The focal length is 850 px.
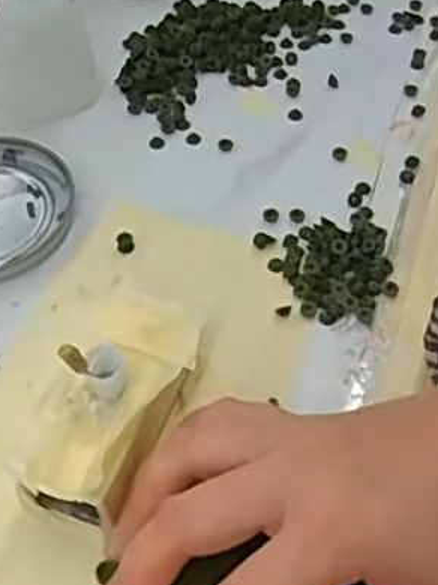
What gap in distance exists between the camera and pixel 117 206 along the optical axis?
0.389 meters

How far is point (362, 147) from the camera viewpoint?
408mm

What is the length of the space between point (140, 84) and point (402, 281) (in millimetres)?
172

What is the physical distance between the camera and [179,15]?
466mm

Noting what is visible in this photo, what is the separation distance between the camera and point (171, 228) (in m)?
0.381

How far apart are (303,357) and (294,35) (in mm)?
202

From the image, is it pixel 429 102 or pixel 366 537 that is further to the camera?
pixel 429 102

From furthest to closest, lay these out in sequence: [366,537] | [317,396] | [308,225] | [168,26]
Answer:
[168,26] → [308,225] → [317,396] → [366,537]

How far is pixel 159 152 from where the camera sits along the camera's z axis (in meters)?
0.412

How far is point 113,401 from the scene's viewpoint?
0.979 feet

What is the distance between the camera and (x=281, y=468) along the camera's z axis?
0.270m

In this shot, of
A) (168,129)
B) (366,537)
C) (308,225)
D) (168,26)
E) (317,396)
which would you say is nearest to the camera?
(366,537)

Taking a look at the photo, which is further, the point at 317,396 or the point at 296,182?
the point at 296,182

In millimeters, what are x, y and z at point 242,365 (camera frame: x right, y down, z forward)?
(9, 28, 342)

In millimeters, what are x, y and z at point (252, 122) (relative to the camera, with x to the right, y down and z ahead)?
(17, -85, 420)

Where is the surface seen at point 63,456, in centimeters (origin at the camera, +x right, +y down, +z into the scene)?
(-5.0, 5.3, 28.6)

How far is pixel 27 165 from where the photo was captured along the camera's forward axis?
1.328ft

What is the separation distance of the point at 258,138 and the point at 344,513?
0.215 metres

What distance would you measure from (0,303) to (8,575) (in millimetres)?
112

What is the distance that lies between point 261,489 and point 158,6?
307 millimetres

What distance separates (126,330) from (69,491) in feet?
0.205

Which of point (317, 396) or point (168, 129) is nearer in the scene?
point (317, 396)

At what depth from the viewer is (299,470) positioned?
0.269 metres
